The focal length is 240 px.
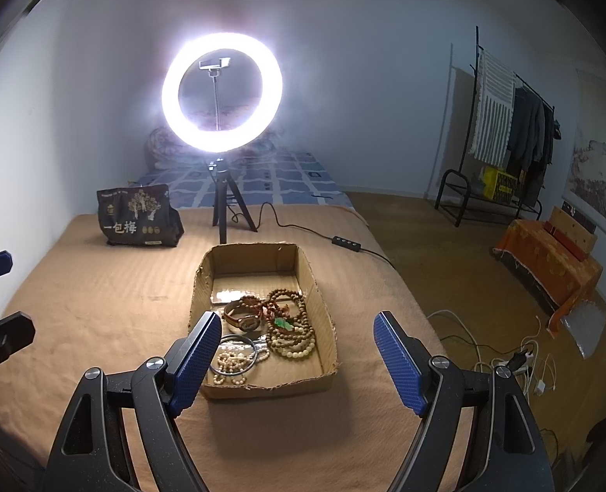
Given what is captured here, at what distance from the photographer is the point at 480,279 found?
1.030 m

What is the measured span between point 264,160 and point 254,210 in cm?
66.9

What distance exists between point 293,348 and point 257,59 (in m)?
0.495

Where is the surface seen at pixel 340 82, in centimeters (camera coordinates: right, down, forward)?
(27.7, -117.3, 141.6)

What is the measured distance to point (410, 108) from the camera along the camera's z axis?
5.086 ft

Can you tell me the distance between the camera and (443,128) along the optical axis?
1.654 metres

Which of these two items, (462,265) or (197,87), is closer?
(462,265)

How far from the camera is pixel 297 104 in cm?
147.7

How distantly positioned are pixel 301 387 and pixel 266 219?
0.487m

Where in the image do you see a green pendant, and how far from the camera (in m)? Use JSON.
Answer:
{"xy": [283, 323], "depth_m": 0.339}

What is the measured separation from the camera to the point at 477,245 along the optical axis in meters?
1.343

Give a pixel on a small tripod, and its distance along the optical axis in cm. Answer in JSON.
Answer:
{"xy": [222, 193], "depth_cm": 49.3}

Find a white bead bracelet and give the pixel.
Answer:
[230,363]

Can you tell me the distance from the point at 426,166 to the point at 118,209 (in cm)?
217.0

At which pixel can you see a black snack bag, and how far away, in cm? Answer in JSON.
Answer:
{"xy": [137, 219], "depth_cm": 47.0}

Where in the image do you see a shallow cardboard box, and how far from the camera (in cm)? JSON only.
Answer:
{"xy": [264, 389], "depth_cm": 21.0}

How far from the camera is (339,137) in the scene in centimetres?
165.8

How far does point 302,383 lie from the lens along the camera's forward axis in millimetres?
224

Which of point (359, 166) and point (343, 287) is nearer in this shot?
point (343, 287)

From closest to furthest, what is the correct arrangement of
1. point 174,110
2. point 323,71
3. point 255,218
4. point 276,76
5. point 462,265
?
point 276,76 < point 174,110 < point 255,218 < point 462,265 < point 323,71

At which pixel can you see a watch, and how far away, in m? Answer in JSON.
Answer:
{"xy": [244, 319], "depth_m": 0.318}

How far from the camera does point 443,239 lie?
1.365 m

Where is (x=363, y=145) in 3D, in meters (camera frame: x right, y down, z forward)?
(0.475, -0.785, 1.710)
